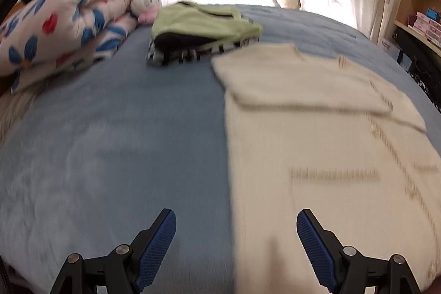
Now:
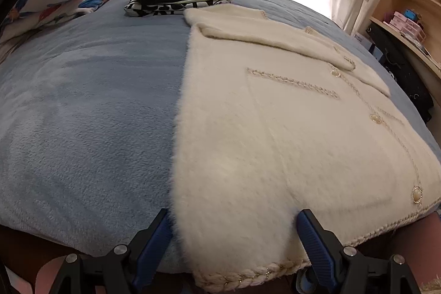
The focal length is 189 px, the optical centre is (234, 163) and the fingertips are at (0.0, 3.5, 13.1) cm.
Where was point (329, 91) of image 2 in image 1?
[369, 171]
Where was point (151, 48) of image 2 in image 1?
[187, 135]
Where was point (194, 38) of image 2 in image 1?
[230, 117]
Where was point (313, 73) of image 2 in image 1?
[354, 145]
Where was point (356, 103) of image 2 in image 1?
[393, 176]
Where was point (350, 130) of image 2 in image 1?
[382, 228]
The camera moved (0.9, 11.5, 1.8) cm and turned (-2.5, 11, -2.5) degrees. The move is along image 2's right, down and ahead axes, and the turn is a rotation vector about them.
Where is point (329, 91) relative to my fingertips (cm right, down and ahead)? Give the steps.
Same point in image 1: (369, 171)
Lens distortion: too large to triangulate
Depth ≈ 23.7 cm
Right of the camera ≈ 13.8 cm
Down from the camera ≈ -10.4 cm
Offset = (right, down, depth) - fingertips = (13.8, -10.4, 23.7) - (0.0, 3.5, 13.1) = (13.8, -13.9, 10.6) cm
Is that point where the fingertips would close? no
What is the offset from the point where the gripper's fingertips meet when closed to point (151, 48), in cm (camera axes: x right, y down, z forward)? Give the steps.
Same point in image 1: (187, 135)
Lens distortion: too large to triangulate
Depth ≈ 22.0 cm
Right of the camera ≈ -12.0 cm
Down from the camera ≈ -16.7 cm
Offset = (right, down, depth) - fingertips = (-12.0, -16.7, 22.0) - (0.0, 3.5, 13.1) = (-12.0, -20.2, 8.9) cm
Is that point where the fingertips would close? no
